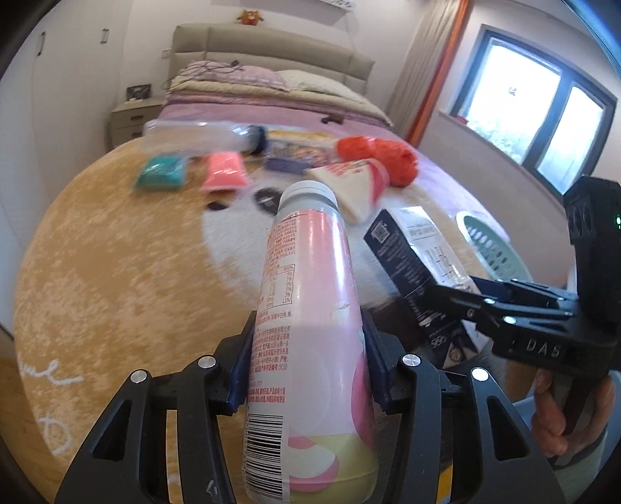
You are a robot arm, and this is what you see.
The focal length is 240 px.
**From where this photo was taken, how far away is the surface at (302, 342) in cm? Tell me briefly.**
8.4 centimetres.

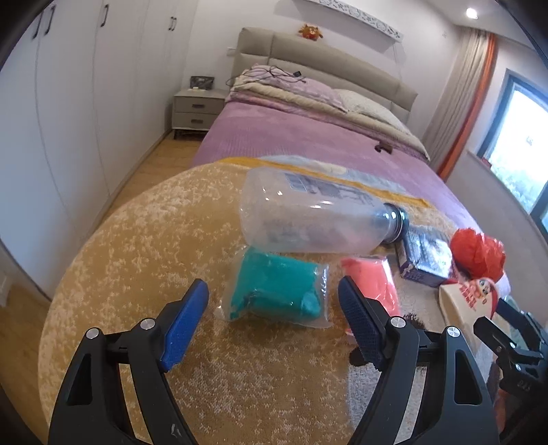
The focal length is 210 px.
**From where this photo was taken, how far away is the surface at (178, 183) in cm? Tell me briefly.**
19.4 centimetres.

